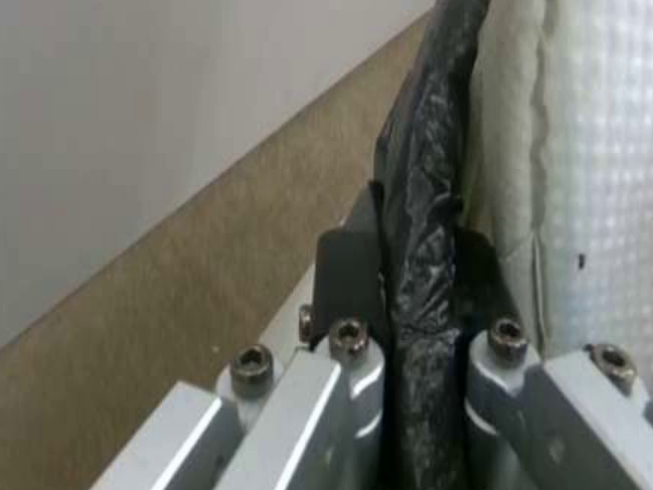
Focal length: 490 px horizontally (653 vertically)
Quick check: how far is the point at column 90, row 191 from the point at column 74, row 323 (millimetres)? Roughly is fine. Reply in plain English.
As the crow flies, the point at column 90, row 191 to the point at column 74, row 323 is 99mm.
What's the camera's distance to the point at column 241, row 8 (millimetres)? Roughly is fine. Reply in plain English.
The point at column 241, row 8 sits 423mm from the camera.
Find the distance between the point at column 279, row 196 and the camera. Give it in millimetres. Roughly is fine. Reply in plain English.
The point at column 279, row 196 sits 580mm from the camera.
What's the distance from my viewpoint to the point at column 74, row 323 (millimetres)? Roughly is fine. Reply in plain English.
Looking through the camera, the point at column 74, row 323 is about 443mm away.
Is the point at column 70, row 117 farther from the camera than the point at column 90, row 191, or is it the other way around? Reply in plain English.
Of the point at column 70, row 117 and the point at column 90, row 191, the one farther from the camera is the point at column 90, row 191.
